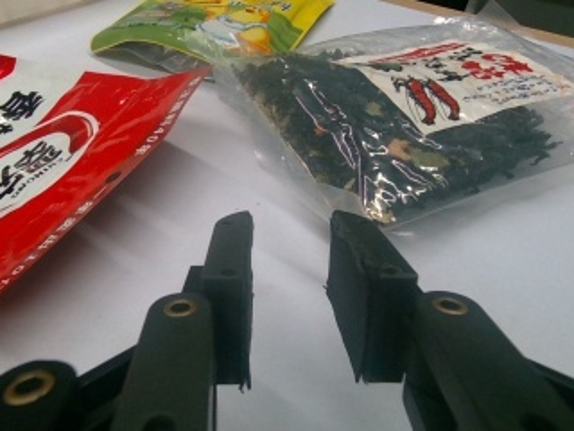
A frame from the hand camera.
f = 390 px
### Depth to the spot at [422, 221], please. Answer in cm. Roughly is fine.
19

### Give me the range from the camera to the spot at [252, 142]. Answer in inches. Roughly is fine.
9

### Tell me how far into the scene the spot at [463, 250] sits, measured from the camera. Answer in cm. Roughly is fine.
18

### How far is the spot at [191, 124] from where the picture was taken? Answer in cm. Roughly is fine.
24

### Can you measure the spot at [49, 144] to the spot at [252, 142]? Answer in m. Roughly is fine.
0.11

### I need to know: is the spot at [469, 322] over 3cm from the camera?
Yes.

